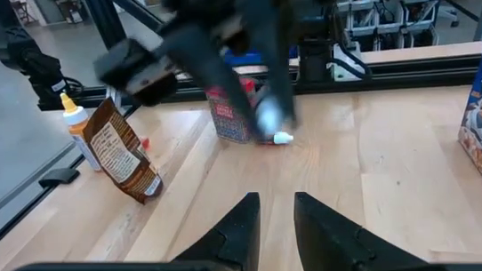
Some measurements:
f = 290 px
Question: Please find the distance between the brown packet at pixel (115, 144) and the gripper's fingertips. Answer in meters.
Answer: 0.268 meters.

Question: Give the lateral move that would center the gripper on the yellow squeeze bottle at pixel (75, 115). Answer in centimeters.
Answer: Left 24.4 centimeters.

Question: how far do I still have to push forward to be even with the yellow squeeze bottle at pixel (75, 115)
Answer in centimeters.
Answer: 28.2 centimeters.

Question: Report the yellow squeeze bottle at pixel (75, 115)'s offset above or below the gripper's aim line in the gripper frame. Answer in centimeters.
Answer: Down 3.0 centimeters.

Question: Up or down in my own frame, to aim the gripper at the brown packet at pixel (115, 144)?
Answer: Down.

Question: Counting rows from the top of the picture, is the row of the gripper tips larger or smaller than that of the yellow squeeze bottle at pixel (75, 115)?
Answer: Larger.

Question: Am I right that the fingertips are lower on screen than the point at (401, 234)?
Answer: No.

